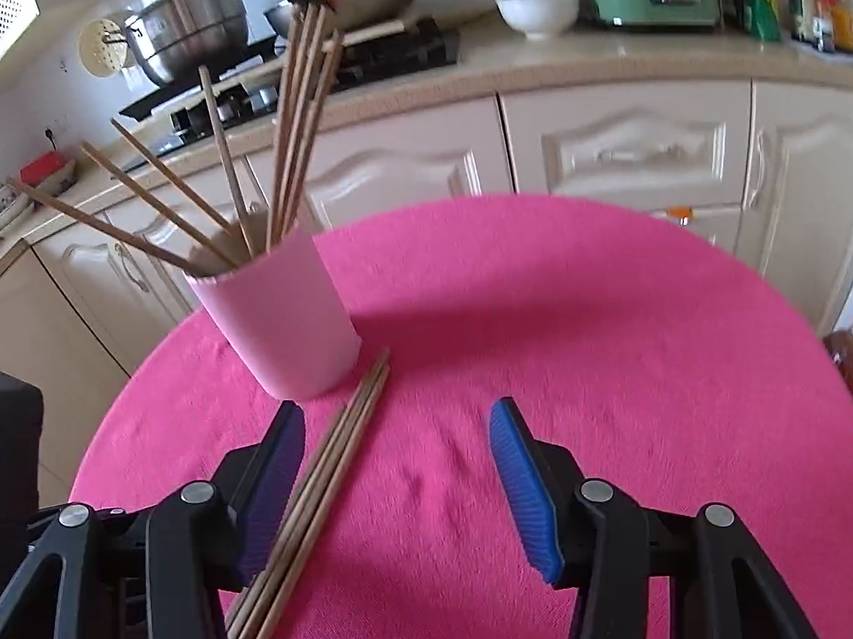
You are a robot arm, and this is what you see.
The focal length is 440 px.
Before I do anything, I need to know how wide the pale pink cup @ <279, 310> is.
~0.074 m
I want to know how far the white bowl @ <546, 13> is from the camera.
~0.565 m
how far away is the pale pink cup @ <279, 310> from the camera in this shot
~0.239 m
